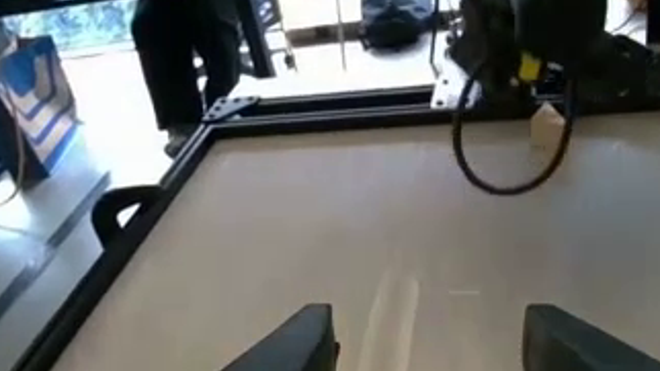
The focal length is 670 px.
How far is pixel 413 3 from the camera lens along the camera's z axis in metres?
3.232

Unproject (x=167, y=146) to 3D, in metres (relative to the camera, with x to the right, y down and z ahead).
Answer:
(-0.735, -0.172, 3.056)

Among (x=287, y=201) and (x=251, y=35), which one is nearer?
(x=287, y=201)

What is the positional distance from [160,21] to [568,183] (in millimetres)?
2190

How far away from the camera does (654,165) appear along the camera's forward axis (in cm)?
61.9

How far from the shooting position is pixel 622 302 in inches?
19.21

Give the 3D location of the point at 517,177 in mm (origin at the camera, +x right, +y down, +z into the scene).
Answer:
(186, -8, 651)

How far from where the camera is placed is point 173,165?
2.593ft

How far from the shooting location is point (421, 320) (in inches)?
20.40

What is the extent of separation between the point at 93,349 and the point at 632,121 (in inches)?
22.68

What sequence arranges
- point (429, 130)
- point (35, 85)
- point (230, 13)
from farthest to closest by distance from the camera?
point (35, 85)
point (230, 13)
point (429, 130)

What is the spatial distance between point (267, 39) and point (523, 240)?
217.1cm

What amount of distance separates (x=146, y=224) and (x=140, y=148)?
2484mm

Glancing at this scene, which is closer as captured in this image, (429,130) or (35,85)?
(429,130)

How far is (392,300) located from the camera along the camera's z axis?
1.791ft

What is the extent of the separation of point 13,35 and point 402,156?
285.7 cm

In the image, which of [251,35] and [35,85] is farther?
[35,85]

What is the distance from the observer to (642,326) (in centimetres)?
46.3

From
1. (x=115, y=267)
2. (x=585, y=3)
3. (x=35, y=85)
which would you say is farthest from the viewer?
(x=35, y=85)

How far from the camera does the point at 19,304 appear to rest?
7.487 feet

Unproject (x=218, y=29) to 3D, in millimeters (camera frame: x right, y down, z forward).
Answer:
(-401, -559, 2457)

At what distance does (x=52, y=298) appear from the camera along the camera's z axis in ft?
7.444

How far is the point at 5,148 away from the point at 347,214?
2.793 meters
